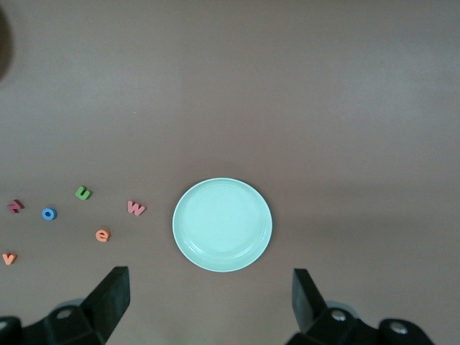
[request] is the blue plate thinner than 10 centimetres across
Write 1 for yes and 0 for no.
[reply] 0
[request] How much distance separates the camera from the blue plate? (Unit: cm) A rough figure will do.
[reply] 58 centimetres
